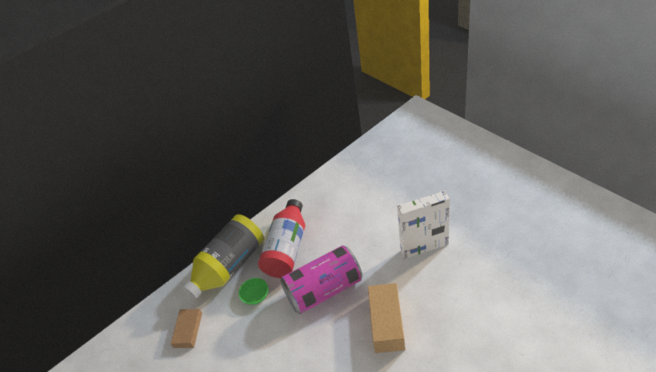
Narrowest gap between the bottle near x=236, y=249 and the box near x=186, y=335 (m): 0.016 meters
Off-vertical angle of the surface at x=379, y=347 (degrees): 0 degrees
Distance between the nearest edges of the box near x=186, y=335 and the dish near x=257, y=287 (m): 0.068 meters
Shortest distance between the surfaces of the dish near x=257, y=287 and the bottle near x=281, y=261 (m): 0.013 meters
